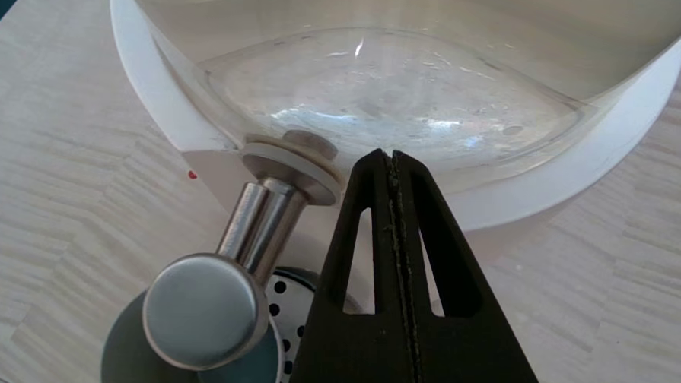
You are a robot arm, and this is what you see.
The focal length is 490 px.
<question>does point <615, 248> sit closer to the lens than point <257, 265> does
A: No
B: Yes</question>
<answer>A</answer>
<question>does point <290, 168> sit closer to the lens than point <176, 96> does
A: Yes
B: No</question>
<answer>A</answer>
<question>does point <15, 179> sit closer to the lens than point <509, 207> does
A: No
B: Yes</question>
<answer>A</answer>
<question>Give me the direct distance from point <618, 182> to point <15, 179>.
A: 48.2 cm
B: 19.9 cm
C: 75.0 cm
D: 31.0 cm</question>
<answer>A</answer>
